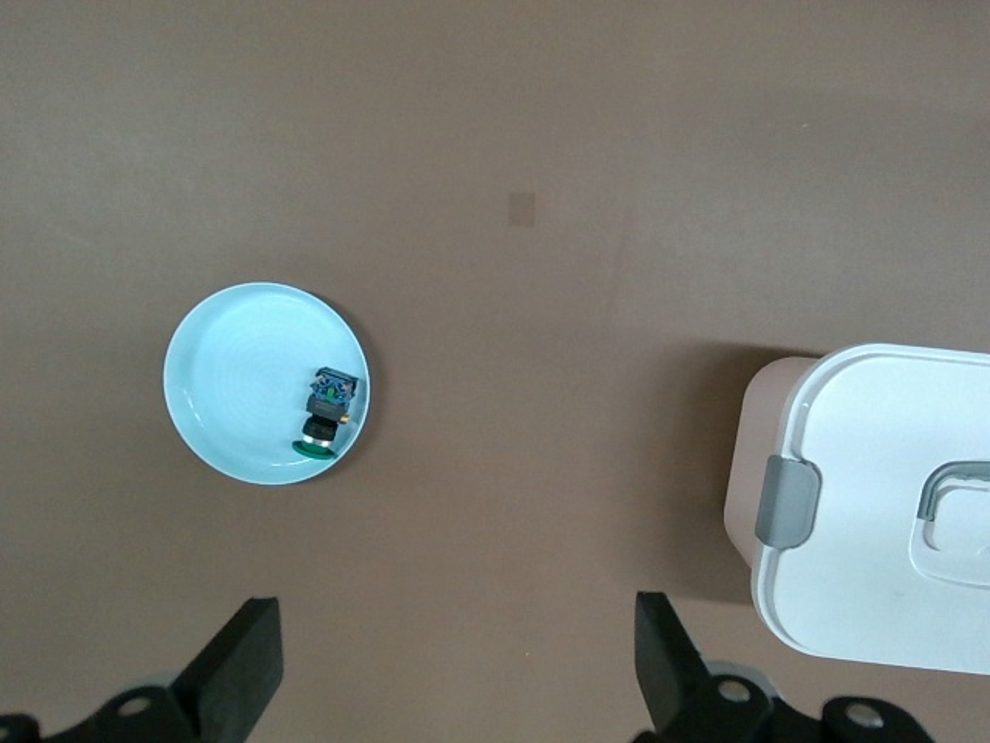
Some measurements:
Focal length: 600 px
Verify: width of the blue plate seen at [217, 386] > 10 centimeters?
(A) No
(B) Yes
B
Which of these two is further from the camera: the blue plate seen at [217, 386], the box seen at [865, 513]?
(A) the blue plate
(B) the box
A
